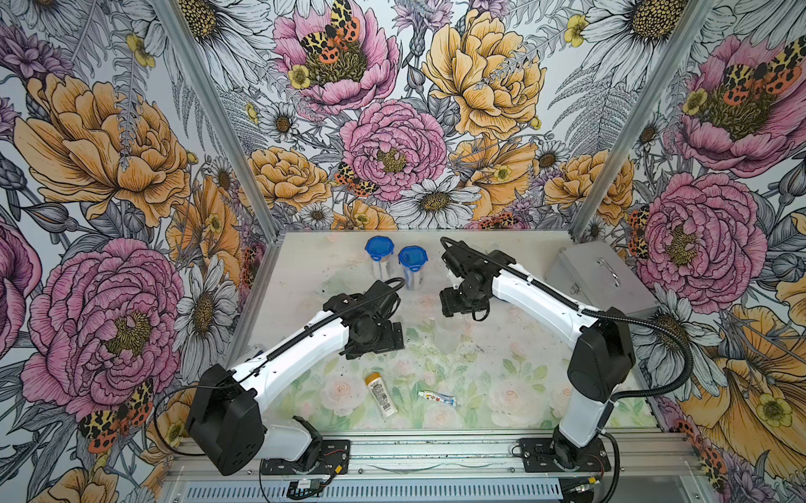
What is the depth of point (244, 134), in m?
0.973
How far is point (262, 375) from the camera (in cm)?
44.5
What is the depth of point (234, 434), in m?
0.401
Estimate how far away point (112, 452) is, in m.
0.601
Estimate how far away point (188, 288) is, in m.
0.806
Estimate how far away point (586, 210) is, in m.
1.174
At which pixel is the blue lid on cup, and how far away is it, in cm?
(379, 247), 99.8 cm
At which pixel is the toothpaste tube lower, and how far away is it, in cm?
(437, 397), 83.3 cm
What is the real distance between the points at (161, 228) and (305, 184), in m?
0.478
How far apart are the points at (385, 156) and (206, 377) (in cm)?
80.1
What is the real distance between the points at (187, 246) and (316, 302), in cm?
38.3
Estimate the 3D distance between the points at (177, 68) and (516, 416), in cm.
120.9
